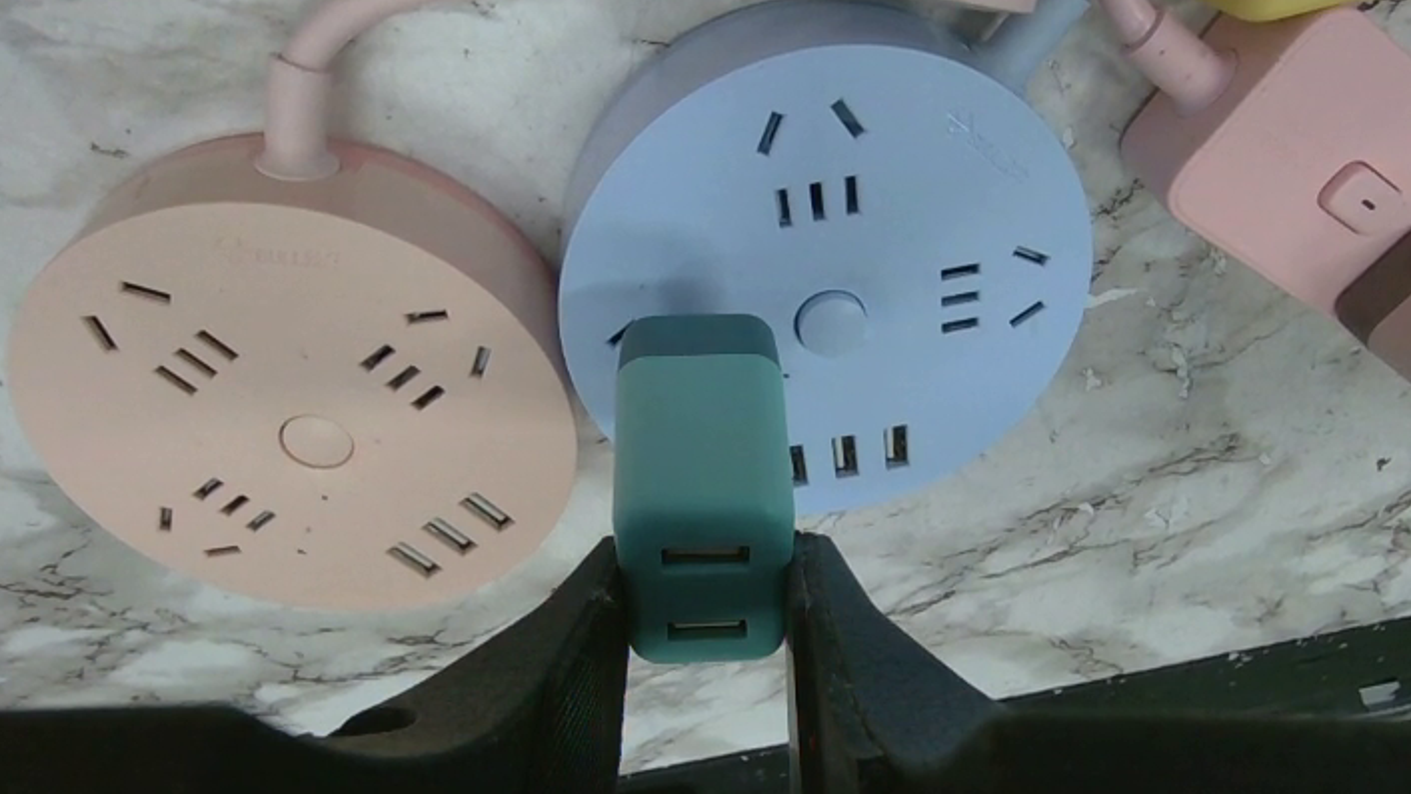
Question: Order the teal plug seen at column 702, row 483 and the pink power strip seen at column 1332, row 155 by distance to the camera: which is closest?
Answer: the teal plug

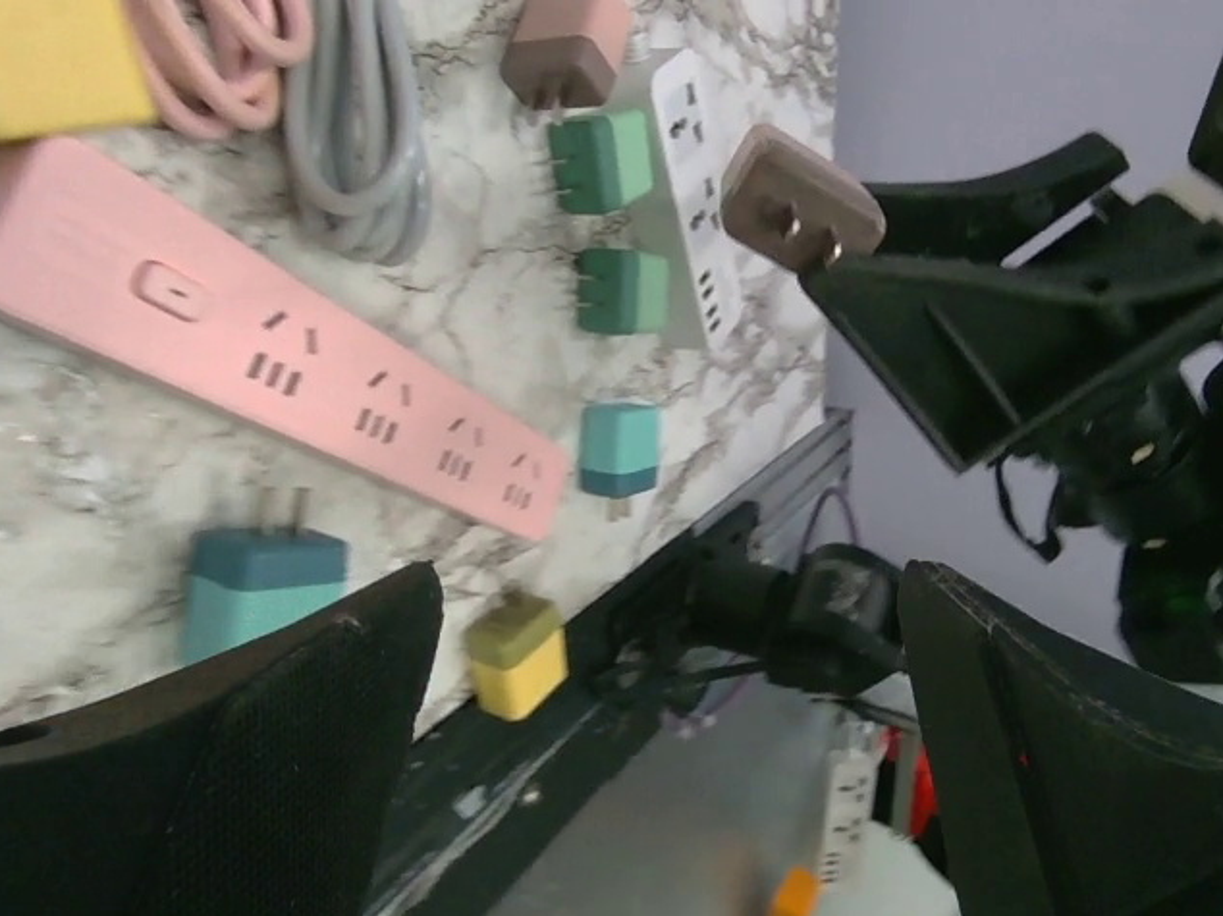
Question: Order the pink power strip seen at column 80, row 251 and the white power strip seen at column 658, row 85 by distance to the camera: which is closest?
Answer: the pink power strip

